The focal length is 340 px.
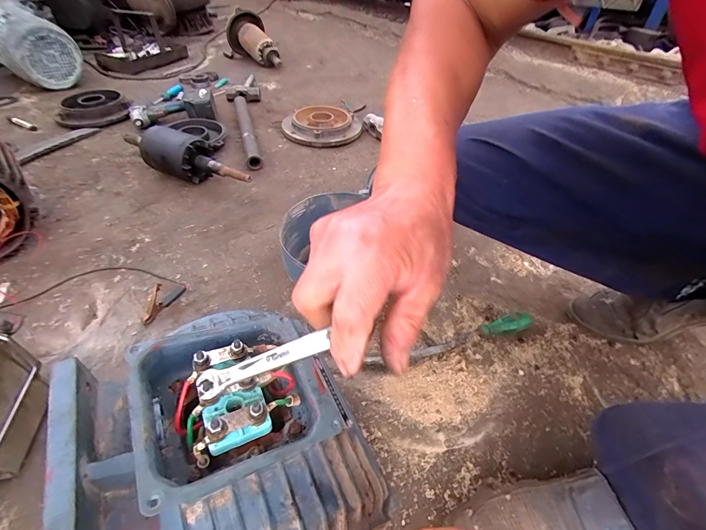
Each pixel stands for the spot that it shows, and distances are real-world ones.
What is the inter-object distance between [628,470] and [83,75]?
184.3 centimetres

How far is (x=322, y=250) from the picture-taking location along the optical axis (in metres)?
0.201

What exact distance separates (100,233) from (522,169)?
78.3 cm

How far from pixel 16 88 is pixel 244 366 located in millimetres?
1641

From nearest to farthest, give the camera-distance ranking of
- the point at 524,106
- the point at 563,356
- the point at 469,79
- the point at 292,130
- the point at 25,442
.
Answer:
1. the point at 469,79
2. the point at 25,442
3. the point at 563,356
4. the point at 292,130
5. the point at 524,106

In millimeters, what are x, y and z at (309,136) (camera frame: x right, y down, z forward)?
(-124, -366, 982)

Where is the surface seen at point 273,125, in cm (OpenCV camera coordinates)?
(-24.9, -43.5, 107.5)

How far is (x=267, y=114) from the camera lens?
1.155 metres

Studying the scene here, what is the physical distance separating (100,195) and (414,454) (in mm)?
856

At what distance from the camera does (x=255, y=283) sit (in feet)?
2.046

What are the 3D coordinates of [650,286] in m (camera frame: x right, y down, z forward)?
(0.415, 0.031, 0.480)

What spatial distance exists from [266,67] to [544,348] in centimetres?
152.1

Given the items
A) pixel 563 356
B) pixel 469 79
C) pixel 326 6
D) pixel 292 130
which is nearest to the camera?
pixel 469 79

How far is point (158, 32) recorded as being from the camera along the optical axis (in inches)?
66.55

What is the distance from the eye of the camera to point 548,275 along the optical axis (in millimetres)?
664

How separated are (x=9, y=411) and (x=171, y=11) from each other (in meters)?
1.908

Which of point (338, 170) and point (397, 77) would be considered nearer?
point (397, 77)

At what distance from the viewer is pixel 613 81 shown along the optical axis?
117.2 cm

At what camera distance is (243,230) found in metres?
0.734

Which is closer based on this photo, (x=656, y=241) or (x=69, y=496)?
(x=69, y=496)

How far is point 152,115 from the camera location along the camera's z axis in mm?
1043

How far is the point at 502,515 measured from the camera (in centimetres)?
35.4

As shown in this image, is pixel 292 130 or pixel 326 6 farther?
pixel 326 6
